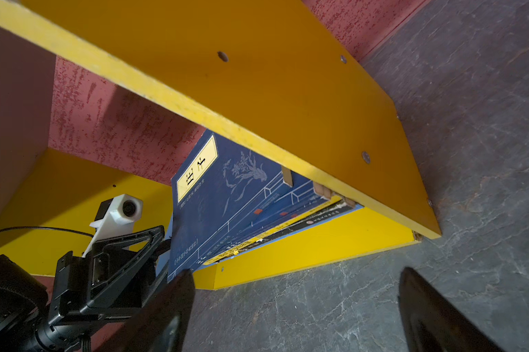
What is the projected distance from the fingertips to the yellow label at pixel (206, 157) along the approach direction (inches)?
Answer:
6.8 inches
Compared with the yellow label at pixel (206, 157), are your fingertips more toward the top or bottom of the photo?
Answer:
bottom
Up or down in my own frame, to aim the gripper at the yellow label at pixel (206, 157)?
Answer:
down
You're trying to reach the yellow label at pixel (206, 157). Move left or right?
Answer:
left
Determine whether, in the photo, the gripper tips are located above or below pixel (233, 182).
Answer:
below
